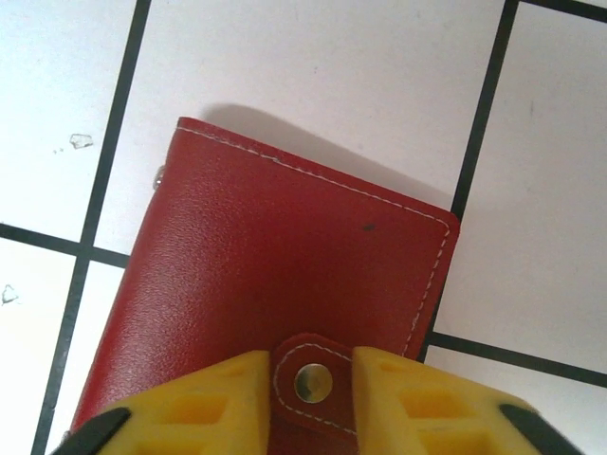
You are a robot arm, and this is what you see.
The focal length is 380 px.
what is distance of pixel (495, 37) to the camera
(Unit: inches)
4.1in.
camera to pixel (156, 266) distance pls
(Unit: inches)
3.7in.
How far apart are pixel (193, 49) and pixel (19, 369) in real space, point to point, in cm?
10.4cm.
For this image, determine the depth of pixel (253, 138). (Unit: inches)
4.1in.
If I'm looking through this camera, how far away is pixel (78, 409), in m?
0.096m.
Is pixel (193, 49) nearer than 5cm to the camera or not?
No.
